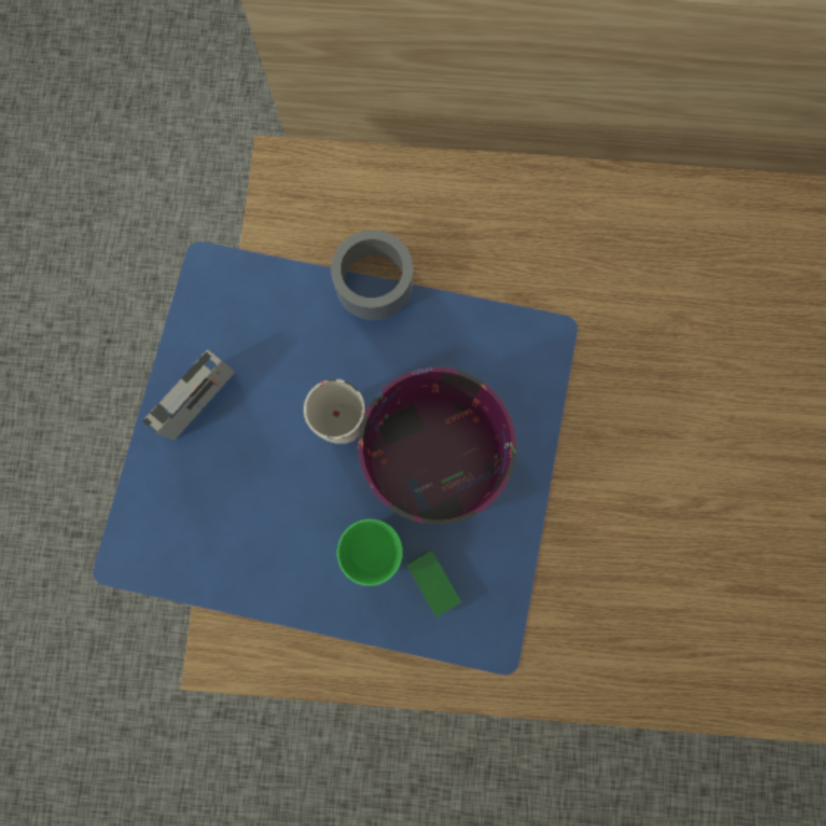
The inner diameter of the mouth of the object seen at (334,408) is 6.2 cm.
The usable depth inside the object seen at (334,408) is 9.6 cm.
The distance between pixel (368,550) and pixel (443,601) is 10.5 cm.
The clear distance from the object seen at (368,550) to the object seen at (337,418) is 9.1 cm.
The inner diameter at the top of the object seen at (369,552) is 6.8 cm.
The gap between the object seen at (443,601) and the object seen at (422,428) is 3.0 cm.
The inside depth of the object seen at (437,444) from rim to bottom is 12.7 cm.
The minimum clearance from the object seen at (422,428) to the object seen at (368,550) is 1.6 cm.
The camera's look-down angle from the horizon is 80°.
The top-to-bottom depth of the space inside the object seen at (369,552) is 4.8 cm.
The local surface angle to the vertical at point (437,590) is 90°.
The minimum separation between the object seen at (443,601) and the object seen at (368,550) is 1.1 cm.
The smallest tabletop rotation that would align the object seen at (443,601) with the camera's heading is 30°.
